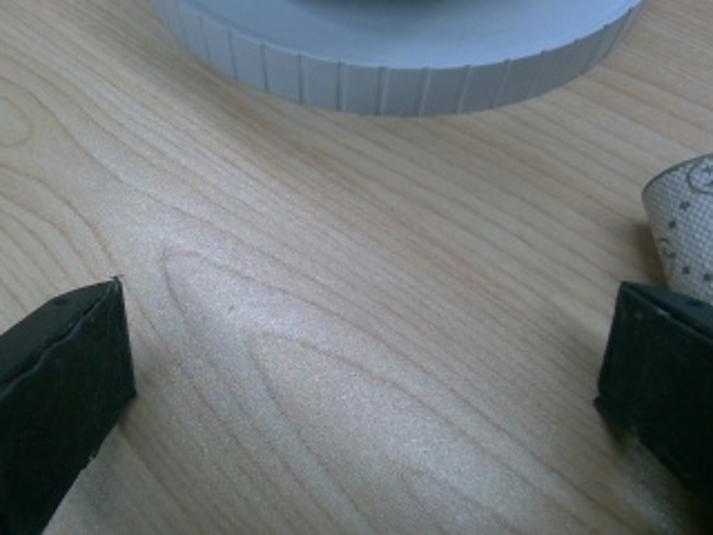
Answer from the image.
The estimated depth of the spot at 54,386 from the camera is 6 centimetres.
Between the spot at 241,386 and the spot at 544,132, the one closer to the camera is the spot at 241,386.
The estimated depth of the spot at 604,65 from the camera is 14 centimetres.
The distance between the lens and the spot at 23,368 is 5 centimetres.
